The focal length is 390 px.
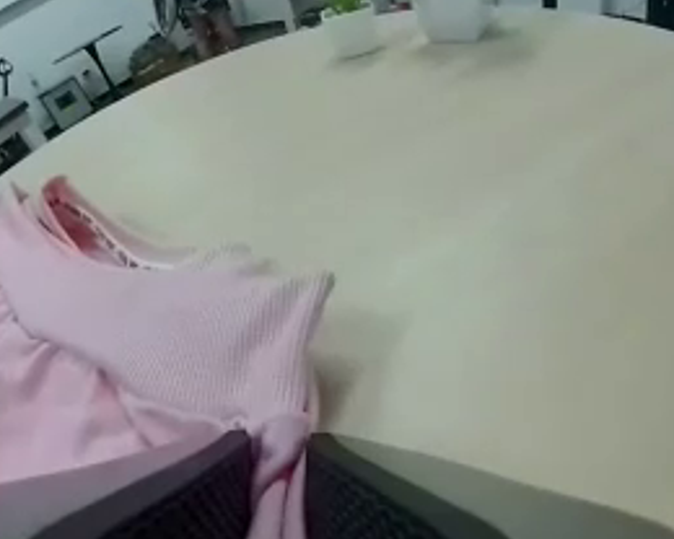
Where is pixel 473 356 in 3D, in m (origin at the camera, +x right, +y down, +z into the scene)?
(0.047, 0.030, 0.133)

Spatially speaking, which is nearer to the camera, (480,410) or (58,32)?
(480,410)

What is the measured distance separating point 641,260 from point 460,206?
0.082 metres

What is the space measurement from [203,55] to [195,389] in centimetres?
334.8

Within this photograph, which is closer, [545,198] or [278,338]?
[278,338]

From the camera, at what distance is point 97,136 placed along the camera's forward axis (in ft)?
1.403

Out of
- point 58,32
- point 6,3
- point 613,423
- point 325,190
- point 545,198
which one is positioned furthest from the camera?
point 58,32

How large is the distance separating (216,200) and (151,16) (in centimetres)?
500.5

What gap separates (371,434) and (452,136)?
0.586 feet

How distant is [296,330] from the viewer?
125 mm

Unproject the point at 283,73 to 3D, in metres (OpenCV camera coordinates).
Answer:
(-0.053, -0.209, 0.385)

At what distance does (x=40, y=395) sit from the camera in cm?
12.7

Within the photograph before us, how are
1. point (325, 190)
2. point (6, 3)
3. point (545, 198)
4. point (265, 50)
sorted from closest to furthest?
point (545, 198)
point (325, 190)
point (265, 50)
point (6, 3)

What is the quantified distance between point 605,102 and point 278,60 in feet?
1.155

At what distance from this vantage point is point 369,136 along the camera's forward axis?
0.249 meters

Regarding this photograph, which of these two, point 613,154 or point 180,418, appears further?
point 613,154

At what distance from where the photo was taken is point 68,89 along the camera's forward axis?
3.152 metres

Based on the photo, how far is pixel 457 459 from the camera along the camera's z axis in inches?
4.39

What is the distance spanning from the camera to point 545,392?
11.9cm

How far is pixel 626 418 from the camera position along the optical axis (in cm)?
10.6

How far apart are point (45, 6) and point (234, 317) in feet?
15.968

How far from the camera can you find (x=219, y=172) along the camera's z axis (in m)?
0.263

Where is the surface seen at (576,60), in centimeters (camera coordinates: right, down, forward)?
(19.1, -15.8, 26.3)
